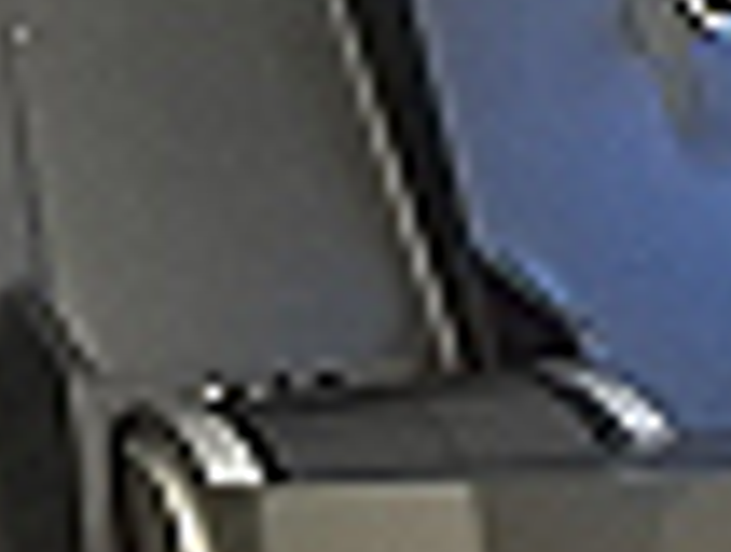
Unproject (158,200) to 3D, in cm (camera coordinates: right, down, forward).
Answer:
(-8.5, -3.2, 51.1)

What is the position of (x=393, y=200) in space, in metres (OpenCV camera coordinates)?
(0.010, -0.034, 0.569)

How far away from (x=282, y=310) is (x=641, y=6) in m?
0.243

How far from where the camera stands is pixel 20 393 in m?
0.405

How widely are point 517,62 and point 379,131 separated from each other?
2.74 inches

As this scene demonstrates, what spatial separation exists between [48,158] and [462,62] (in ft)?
0.633

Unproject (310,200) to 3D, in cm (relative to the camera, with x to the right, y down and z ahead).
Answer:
(-2.5, -3.3, 54.9)

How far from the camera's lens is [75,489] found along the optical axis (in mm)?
385

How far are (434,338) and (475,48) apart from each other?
0.434 feet

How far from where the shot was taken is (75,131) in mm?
504

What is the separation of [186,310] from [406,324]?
10.3 centimetres

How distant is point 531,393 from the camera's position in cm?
43.6

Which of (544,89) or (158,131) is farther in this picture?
(544,89)

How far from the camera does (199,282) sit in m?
0.506

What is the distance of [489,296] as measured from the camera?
55.0cm

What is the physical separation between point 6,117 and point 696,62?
0.349 metres

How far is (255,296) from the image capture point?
1.701 ft

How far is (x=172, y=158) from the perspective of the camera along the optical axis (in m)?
0.523

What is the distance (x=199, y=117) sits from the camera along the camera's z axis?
538 millimetres
